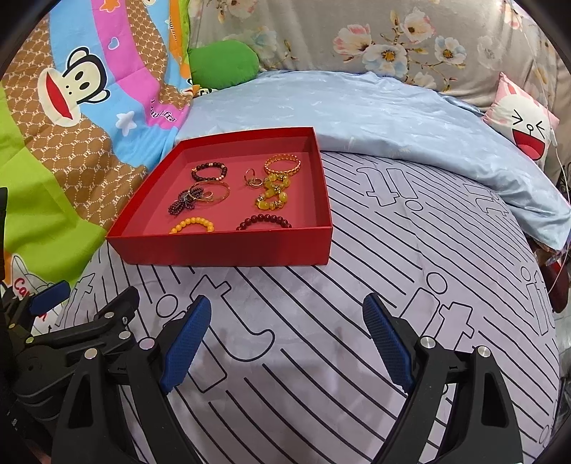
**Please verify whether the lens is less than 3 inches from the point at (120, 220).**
No

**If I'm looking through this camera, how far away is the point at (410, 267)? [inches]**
7.7 inches

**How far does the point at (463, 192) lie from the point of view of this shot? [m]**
0.274 metres

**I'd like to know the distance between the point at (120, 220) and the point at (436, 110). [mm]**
893 millimetres

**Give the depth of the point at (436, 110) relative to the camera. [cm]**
53.3 centimetres

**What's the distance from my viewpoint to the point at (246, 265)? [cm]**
20.9 centimetres

